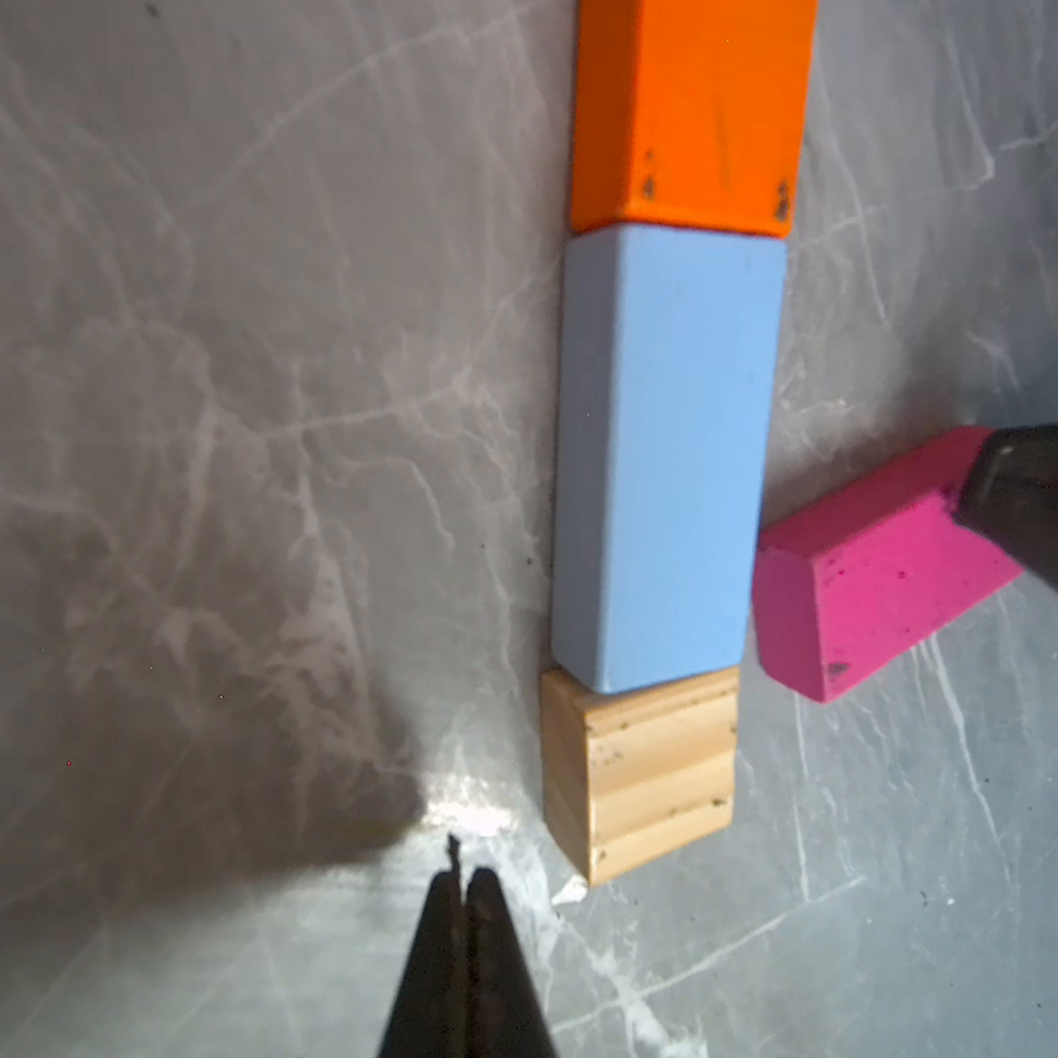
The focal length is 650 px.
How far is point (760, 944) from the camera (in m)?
0.151
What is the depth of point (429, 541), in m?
0.095
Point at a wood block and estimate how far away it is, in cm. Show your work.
Pixel: (640, 751)
Opposite edges: (544, 777), (733, 775)
Apparent span = sqrt((733 - 544)^2 + (777 - 775)^2) = 189 px
Real span ≈ 3.2 cm
Distance = focal length * real span / apparent span = 650 * 3.2 / 189 = 11.0 cm
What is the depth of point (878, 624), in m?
0.117
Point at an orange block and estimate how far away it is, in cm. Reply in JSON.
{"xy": [692, 80], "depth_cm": 8.0}
